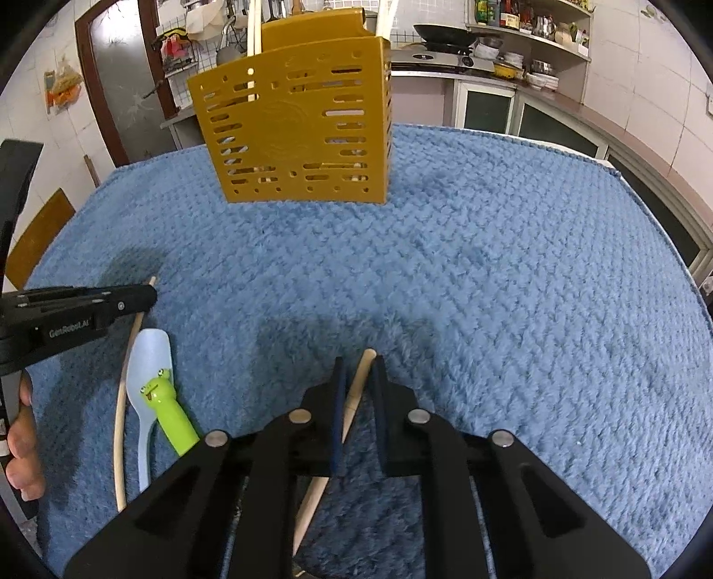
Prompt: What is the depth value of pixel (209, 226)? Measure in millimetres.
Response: 213 mm.

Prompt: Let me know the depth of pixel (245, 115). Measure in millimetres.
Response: 162 mm.

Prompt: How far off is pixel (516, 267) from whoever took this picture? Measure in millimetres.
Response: 162 mm.

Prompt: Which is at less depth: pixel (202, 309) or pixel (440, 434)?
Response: Pixel (440, 434).

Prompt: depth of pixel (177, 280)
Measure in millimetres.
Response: 176 mm.

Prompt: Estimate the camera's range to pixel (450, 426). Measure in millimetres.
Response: 71 mm.

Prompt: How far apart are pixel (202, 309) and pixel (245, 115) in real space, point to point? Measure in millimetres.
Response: 146 mm.

